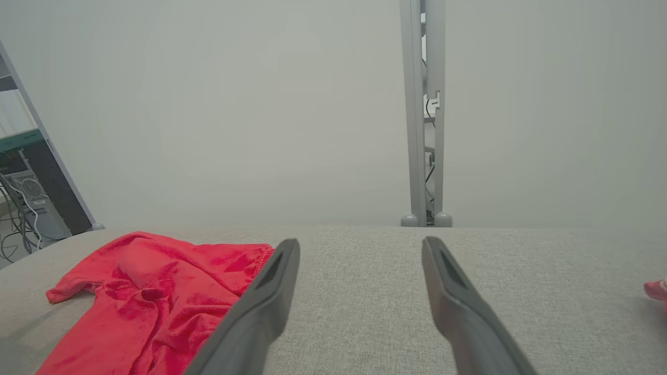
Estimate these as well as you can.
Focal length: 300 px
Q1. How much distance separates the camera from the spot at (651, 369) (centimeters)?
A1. Approximately 15.7 centimeters.

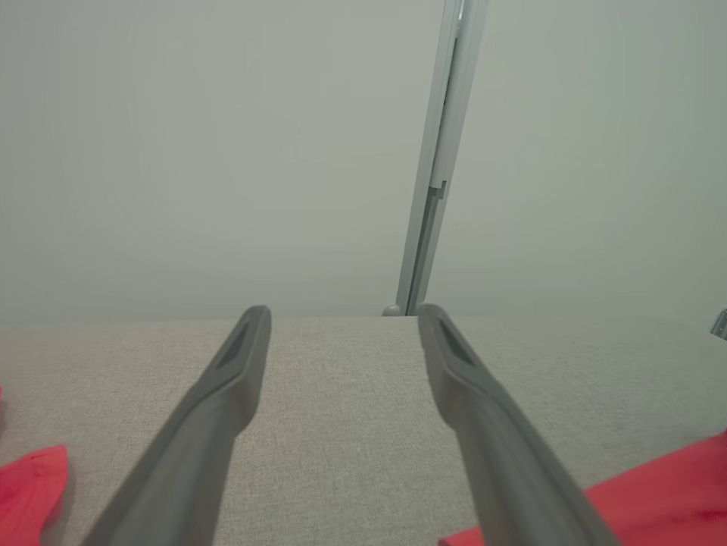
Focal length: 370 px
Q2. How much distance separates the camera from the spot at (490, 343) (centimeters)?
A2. Approximately 42.2 centimeters.

